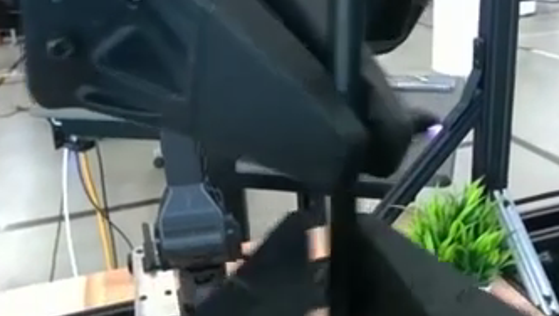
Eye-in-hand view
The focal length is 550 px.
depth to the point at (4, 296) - 704 mm
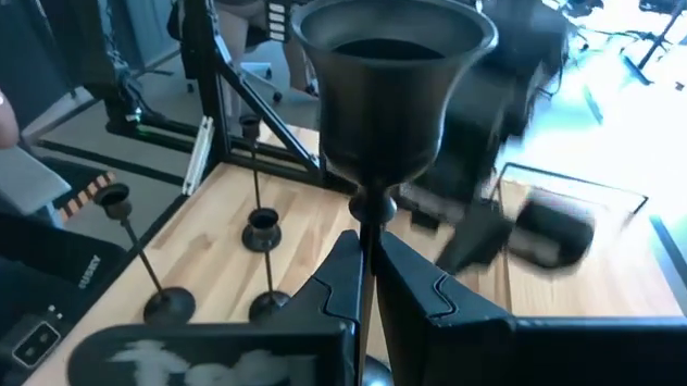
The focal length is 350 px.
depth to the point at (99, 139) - 2056 mm
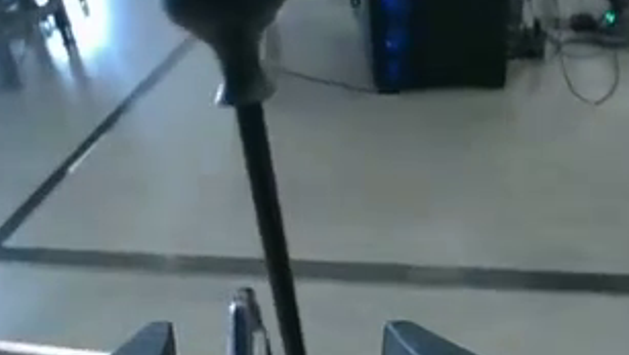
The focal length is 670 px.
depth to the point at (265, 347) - 299 mm
